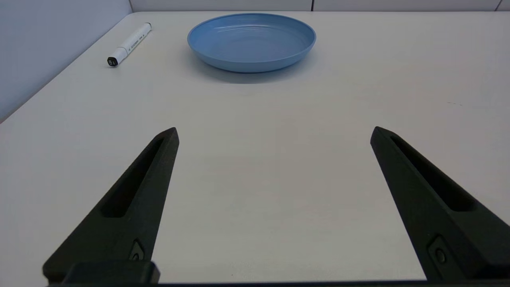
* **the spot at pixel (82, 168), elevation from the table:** 0.0 centimeters
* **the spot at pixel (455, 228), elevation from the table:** 11.6 centimeters
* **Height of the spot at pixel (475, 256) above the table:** 11.6 centimeters
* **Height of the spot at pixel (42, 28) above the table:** 5.5 centimeters
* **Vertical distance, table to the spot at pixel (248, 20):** 2.3 centimeters
